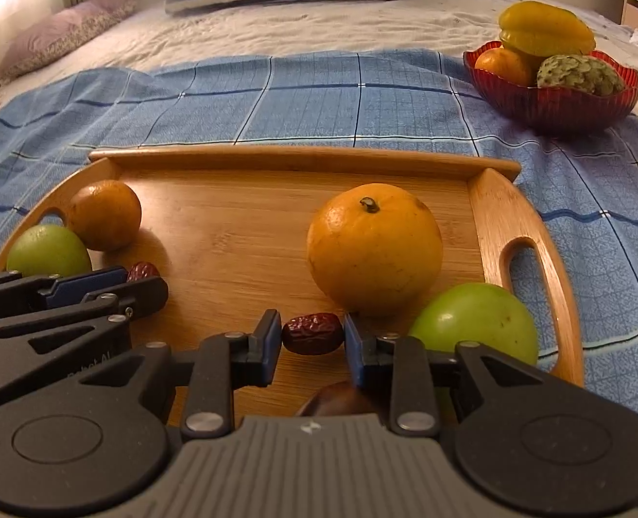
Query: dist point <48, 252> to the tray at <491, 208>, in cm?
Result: Just about 27.7 cm.
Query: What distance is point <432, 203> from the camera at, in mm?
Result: The depth is 239 mm.
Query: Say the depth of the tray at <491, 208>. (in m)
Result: That's 0.220 m.
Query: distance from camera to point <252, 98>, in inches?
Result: About 14.5 in.
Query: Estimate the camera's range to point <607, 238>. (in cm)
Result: About 20.5 cm.
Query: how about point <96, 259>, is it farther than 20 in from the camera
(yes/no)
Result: No
